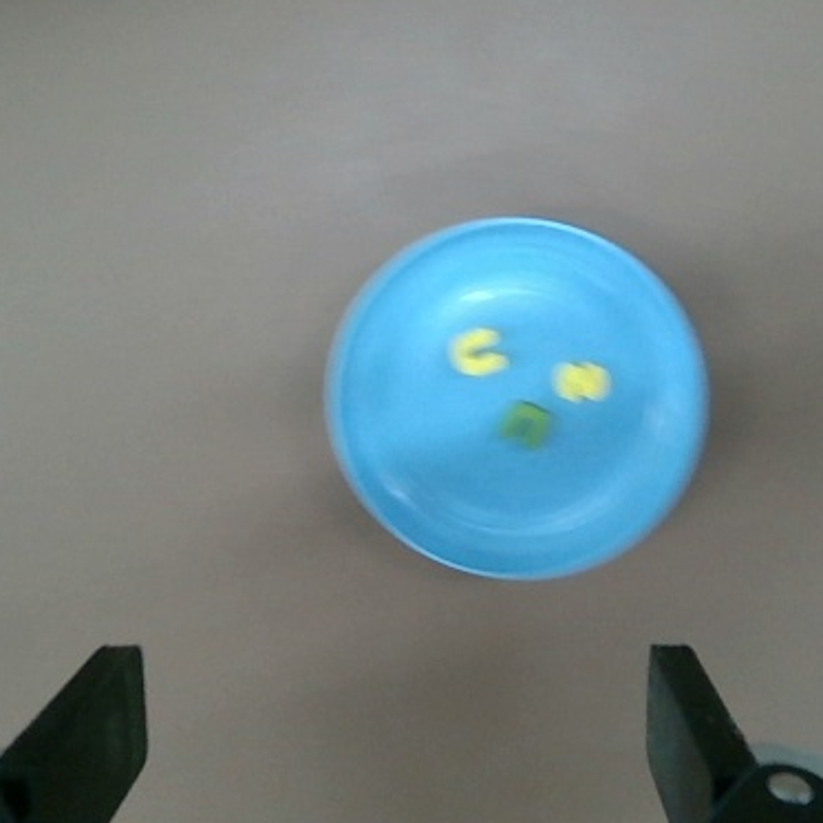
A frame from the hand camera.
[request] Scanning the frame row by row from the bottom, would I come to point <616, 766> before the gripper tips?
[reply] Yes.
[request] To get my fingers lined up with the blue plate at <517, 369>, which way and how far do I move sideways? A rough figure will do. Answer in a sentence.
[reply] The left/right displacement of the blue plate at <517, 369> relative to the tool tip is 5 cm right.
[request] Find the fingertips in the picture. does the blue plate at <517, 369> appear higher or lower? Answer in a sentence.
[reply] The blue plate at <517, 369> is higher in the picture.
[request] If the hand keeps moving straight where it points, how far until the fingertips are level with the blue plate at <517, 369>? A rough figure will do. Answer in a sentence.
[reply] To be level with the blue plate at <517, 369>, the gripper must still advance 31 cm.
